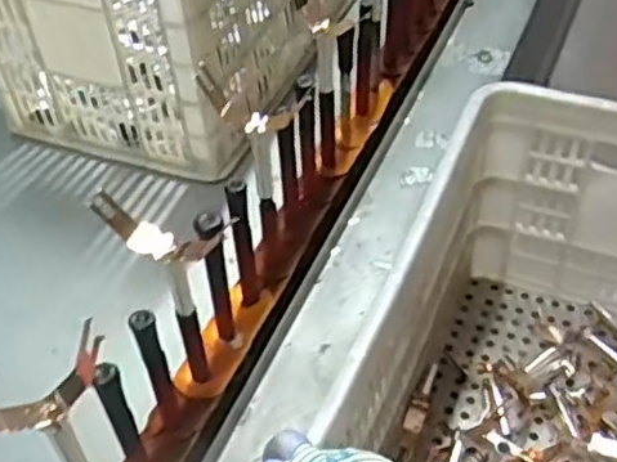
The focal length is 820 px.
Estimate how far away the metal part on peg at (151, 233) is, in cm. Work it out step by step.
Endpoints: (87, 207), (222, 238)
Physical size ≈ 10.0 cm
Apparent size = sqrt((222 - 87)^2 + (238 - 207)^2) = 139 px
Distance = focal length * physical size / apparent size = 820 * 10.0 / 139 = 59.0 cm
